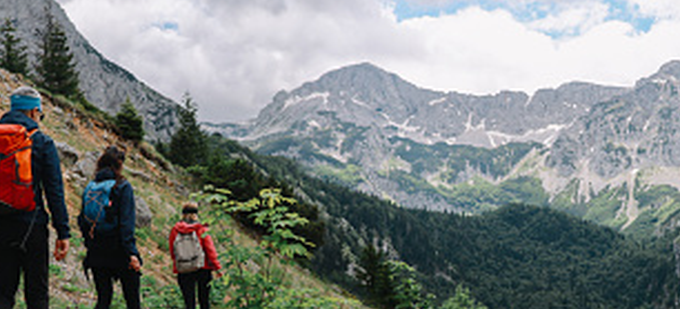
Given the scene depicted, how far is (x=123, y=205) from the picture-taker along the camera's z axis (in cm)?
996

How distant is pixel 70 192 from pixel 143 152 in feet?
65.0

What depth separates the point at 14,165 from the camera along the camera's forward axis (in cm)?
774

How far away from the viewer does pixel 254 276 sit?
910cm

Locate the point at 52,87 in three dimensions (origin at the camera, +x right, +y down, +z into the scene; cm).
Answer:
(-3099, -710, 6593)

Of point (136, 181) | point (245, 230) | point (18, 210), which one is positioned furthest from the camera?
point (245, 230)

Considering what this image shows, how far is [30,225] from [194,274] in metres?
4.84

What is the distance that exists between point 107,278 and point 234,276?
2.67 m

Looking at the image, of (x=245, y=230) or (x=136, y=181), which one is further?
(x=245, y=230)

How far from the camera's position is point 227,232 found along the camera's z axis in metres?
9.72

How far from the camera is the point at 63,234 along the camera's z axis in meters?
8.09

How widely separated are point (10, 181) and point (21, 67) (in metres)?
66.6

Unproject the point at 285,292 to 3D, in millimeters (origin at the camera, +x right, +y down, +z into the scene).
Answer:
(-841, 2200, 9182)

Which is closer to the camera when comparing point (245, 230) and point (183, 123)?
point (245, 230)

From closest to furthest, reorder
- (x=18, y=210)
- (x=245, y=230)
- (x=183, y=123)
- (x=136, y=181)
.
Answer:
1. (x=18, y=210)
2. (x=136, y=181)
3. (x=245, y=230)
4. (x=183, y=123)

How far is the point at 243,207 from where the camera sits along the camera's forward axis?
8.74 meters

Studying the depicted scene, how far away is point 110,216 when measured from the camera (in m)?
10.1

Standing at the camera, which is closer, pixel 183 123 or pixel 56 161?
pixel 56 161

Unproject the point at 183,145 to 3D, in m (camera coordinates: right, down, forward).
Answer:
(-16.90, -0.87, 64.90)

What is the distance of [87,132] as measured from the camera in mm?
39298

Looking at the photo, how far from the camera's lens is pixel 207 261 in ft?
39.3

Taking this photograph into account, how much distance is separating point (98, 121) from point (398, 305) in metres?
30.7

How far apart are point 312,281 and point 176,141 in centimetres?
3281
